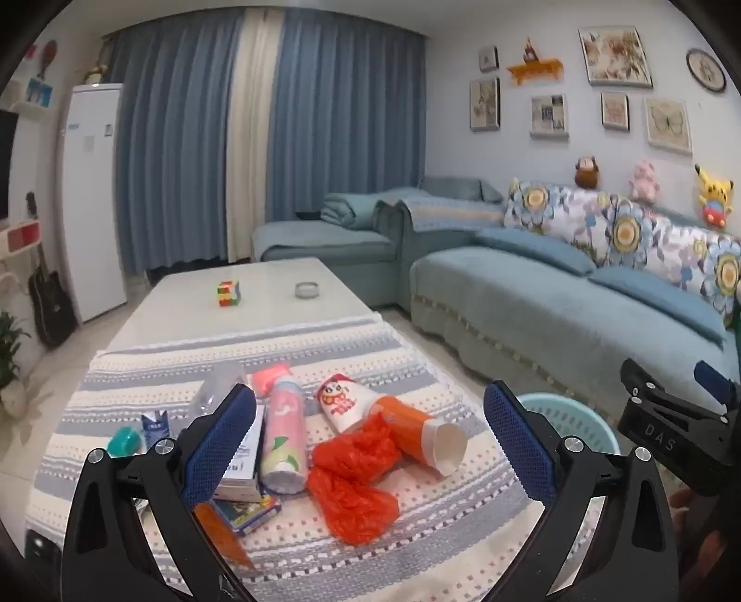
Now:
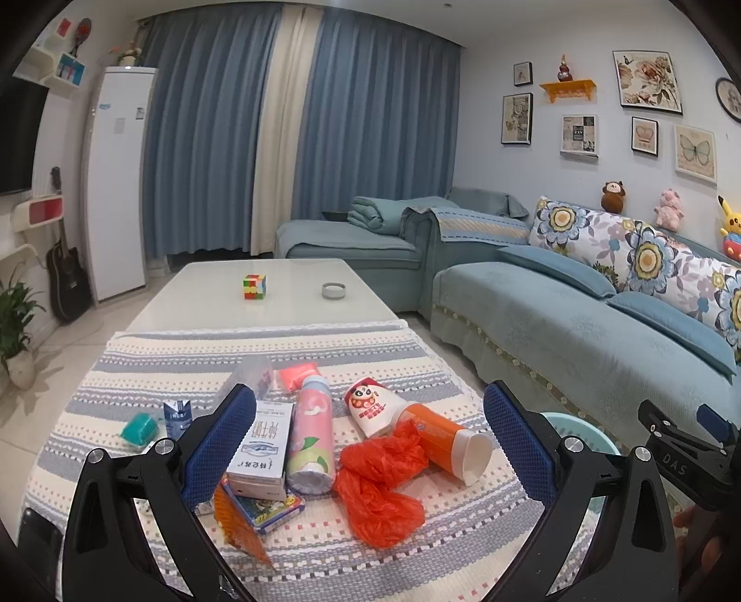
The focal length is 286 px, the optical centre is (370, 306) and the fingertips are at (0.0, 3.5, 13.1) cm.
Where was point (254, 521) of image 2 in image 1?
[233, 524]
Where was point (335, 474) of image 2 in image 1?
[307, 473]
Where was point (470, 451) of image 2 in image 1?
[440, 441]
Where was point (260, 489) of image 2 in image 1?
[234, 491]
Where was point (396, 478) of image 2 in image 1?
[367, 472]
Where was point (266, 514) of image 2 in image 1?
[243, 516]
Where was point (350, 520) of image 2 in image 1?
[326, 517]
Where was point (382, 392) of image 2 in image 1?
[353, 387]
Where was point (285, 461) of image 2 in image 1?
[257, 462]
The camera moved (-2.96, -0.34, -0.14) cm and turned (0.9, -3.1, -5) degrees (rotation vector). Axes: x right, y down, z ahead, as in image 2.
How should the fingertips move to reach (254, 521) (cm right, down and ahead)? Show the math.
In image 1: (233, 524)
Lens distortion: too large to triangulate
Estimated depth ≈ 19.1 cm
Right of the camera ≈ -10.7 cm
Down from the camera ≈ 19.9 cm
Offset = (right, down, depth) - fingertips = (-10.7, 19.9, 19.1) - (0.0, 3.5, 13.1) = (-10.7, 16.4, 6.0) cm
Is that point where the fingertips would close? no
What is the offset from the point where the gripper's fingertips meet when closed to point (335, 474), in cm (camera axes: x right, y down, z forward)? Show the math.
In image 1: (307, 473)
Lens distortion: too large to triangulate
Estimated depth ≈ 24.8 cm
Right of the camera ≈ -3.6 cm
Down from the camera ≈ 16.8 cm
Offset = (right, down, depth) - fingertips = (-3.6, 16.8, 24.8) - (0.0, 3.5, 13.1) = (-3.6, 13.3, 11.7) cm
Is that point where the fingertips would close? no
